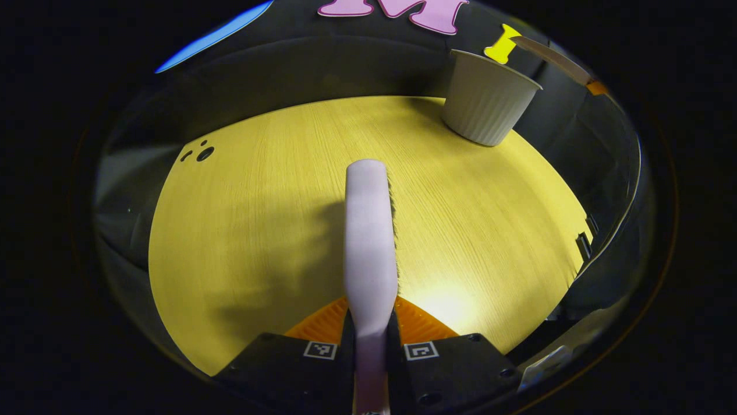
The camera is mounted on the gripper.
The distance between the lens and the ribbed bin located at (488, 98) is 22.8 centimeters.
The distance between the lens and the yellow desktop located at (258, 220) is 20.5 centimeters.
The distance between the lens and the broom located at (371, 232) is 12.5 centimeters.
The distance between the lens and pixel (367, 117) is 34.1 centimeters.
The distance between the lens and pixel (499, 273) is 18.8 centimeters.
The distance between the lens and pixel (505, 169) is 30.1 centimeters.
